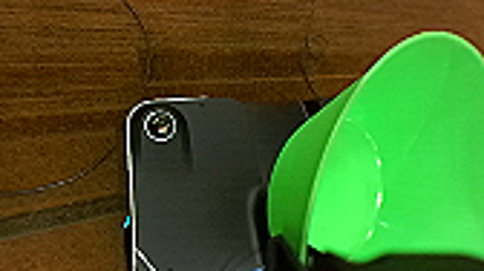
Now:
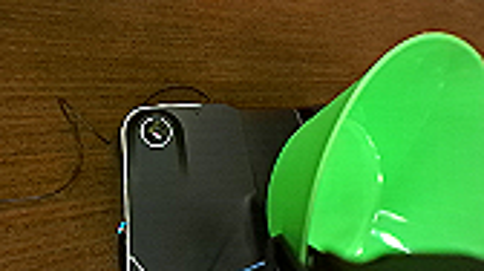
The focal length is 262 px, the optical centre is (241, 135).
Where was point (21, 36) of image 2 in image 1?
out of view
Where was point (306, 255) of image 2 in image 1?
on the gripper
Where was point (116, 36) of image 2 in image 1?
out of view
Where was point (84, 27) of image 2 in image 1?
out of view
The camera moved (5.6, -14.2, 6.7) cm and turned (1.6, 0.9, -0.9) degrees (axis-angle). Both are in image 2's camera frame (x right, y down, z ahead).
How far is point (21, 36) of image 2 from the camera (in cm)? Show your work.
Match in image 1: out of view, so can't triangulate
Depth by eye ≈ 67.7 cm
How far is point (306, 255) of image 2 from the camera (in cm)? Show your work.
Match in image 1: it moves with the camera, so can't triangulate
Depth by eye ≈ 12.1 cm
